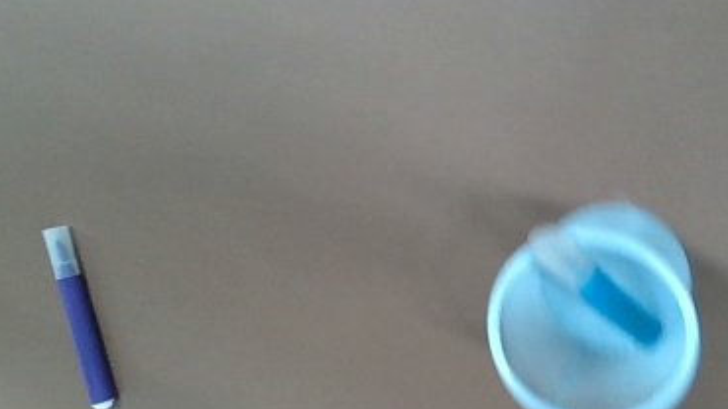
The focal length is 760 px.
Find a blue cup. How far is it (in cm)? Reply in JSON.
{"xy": [579, 388], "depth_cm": 37.2}
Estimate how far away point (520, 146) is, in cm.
41.5
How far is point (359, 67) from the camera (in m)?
0.436
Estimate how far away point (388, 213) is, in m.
0.448
